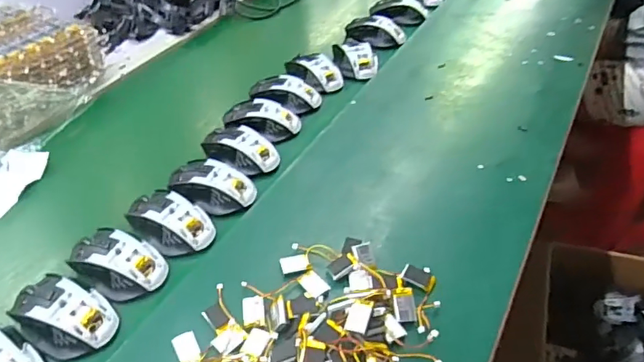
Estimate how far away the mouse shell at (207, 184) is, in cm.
61.5
